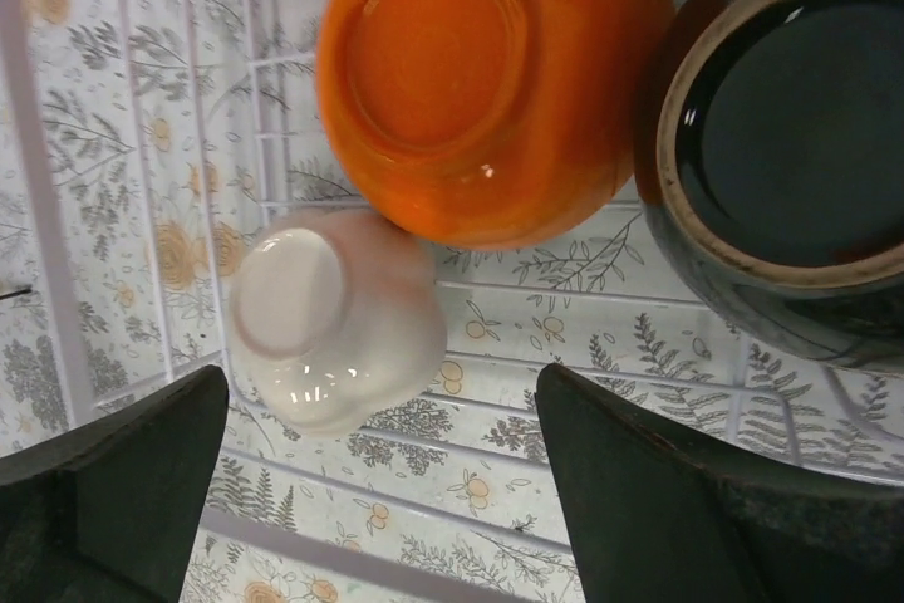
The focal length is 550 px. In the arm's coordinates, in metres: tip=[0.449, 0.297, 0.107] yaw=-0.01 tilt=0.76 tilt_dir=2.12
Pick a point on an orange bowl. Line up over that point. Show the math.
Orange bowl: pixel (477, 88)
Where the gripper would land: (489, 297)
Gap right in the image ≈ 0.019 m (as if seen from straight overhead; perspective puts the point's pixel left of the landing spot)
Gap up in the image ≈ 0.074 m
Image right, in the arm's axes = (cos(yaw), sin(yaw)) = (cos(-0.01), sin(-0.01)) = (1.000, -0.010)
Image up, in the arm's axes = (-sin(yaw), cos(yaw)) = (0.010, 1.000)
Move = gap right × image right + gap up × image up = 0.019 × (1.000, -0.010) + 0.074 × (0.010, 1.000) = (0.020, 0.074) m
New position = tip + move = (0.449, 0.297) + (0.020, 0.074) = (0.469, 0.371) m
Length of the move = √(0.020² + 0.074²) = 0.077 m
Lined up before moving (within 0.02 m)? 0.077 ≥ 0.02, so no
